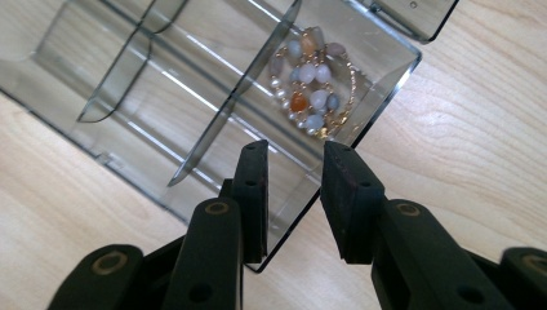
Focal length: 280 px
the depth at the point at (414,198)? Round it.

17 cm.

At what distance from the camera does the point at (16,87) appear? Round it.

17 cm.

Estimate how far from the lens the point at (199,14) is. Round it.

16 cm.

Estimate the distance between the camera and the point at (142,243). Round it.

18 cm.

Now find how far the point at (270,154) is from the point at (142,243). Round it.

10 cm.

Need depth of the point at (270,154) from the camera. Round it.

17 cm.

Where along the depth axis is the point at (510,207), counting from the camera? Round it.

17 cm.

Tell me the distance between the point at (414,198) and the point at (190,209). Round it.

14 cm.

